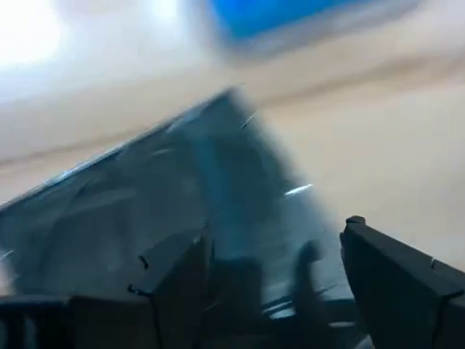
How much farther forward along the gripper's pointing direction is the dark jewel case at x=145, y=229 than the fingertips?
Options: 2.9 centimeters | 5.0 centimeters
2.9 centimeters
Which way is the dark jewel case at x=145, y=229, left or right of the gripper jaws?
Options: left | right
left
